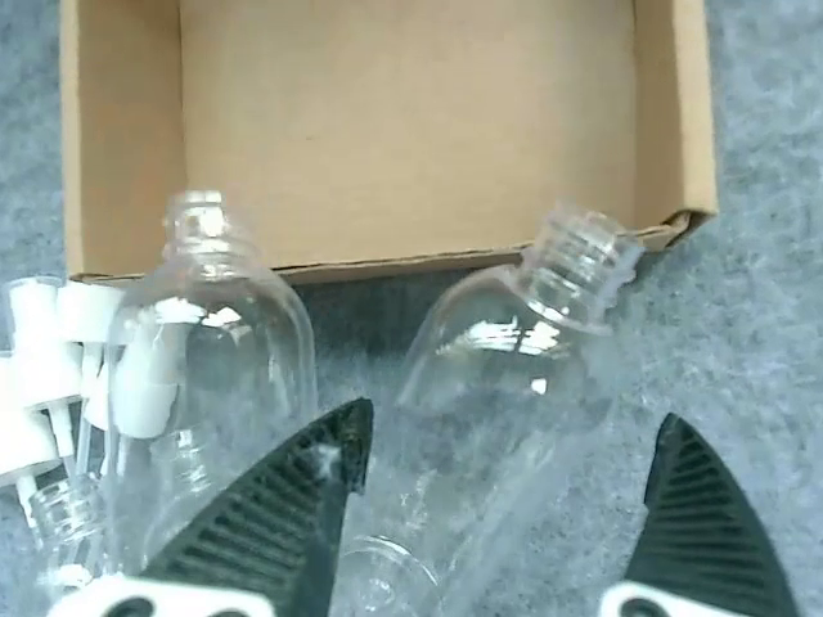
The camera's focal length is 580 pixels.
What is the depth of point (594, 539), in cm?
14.9
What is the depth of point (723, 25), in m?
0.147
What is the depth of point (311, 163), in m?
0.176
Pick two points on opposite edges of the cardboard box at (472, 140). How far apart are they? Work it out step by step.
Actual size ≈ 15.4 cm
Edge pixels: (63, 140), (711, 140)
Size in the image = 711 − 63 = 648 px
